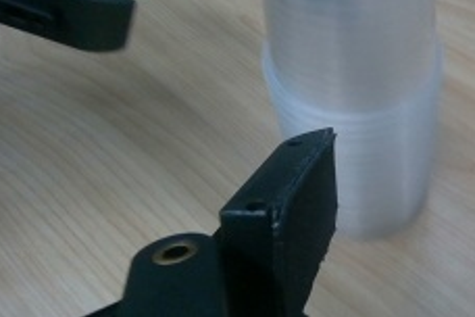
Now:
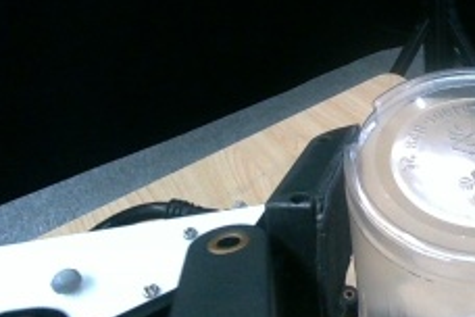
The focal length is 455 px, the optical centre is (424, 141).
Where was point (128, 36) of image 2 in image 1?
out of view
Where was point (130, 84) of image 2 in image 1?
out of view
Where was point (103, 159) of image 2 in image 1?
out of view
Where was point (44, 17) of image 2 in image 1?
out of view
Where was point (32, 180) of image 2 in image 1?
out of view
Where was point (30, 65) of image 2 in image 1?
out of view
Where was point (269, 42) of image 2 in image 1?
out of view
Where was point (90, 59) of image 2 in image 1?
out of view
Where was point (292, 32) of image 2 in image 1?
out of view
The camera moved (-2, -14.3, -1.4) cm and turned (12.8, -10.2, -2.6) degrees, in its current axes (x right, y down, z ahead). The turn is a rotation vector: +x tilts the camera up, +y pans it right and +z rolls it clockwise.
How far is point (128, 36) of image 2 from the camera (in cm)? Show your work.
Match in image 1: out of view, so can't triangulate
Depth ≈ 113.2 cm
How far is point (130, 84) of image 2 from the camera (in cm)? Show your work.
Match in image 1: out of view, so can't triangulate
Depth ≈ 119.8 cm
